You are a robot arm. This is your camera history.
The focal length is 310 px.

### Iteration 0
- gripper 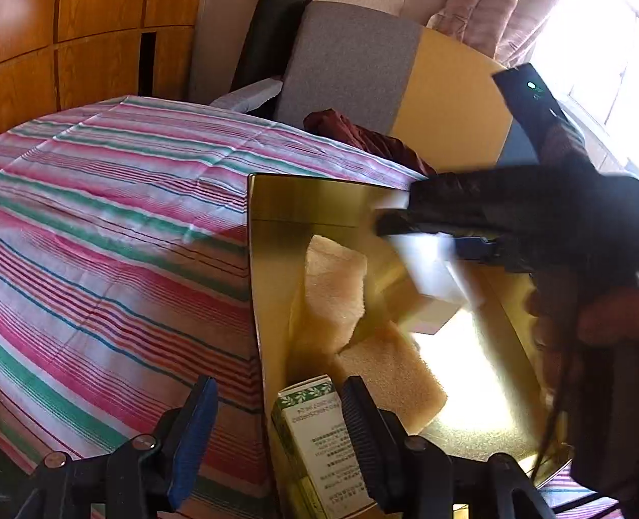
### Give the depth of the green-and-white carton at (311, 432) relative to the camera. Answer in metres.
0.128 metres.


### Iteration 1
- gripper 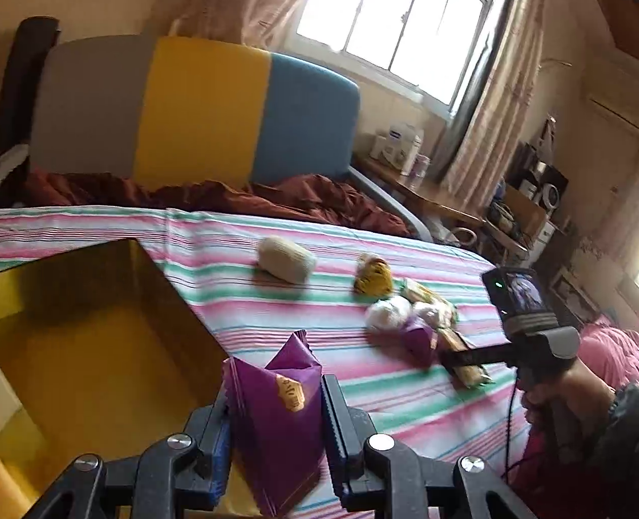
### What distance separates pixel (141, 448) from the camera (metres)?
0.159 metres.

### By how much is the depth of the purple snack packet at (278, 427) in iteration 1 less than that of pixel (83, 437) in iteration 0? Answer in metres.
0.026 metres.

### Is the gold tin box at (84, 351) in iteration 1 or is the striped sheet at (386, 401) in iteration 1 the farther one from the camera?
The striped sheet.

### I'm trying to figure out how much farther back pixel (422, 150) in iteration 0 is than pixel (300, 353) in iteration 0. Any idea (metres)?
0.770 metres.

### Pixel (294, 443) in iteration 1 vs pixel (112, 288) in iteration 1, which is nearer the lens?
Pixel (294, 443) in iteration 1.

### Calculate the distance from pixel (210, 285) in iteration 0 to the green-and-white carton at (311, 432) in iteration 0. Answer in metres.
0.136 metres.

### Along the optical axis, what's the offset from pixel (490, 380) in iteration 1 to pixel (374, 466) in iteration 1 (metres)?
-0.282 metres.

